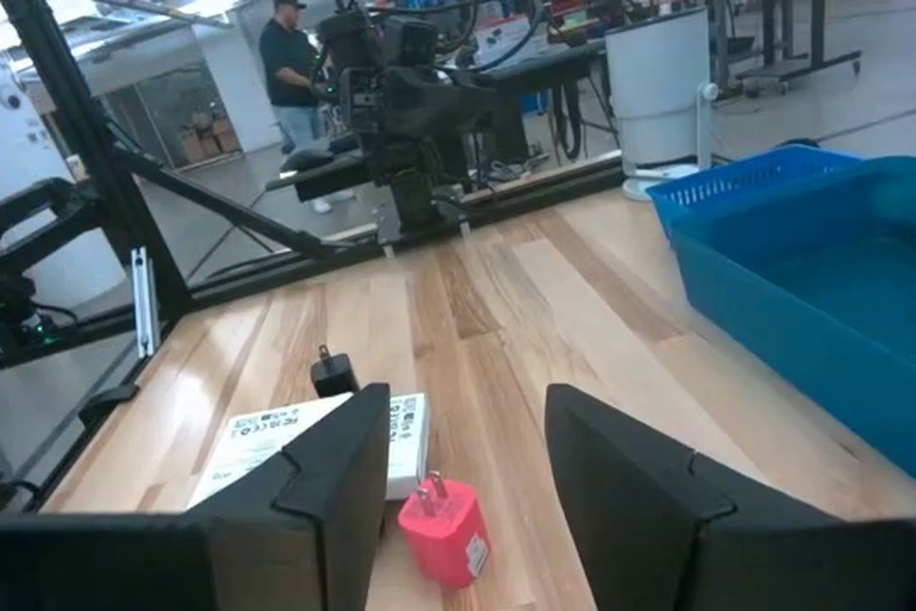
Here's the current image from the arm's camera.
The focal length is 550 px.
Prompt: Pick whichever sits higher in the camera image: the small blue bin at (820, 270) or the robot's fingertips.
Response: the small blue bin at (820, 270)

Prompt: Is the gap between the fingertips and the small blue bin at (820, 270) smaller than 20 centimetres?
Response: nope

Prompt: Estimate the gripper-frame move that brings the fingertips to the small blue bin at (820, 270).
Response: right 30.6 centimetres, down 6.8 centimetres, forward 31.7 centimetres

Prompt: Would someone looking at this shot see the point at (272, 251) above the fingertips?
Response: yep

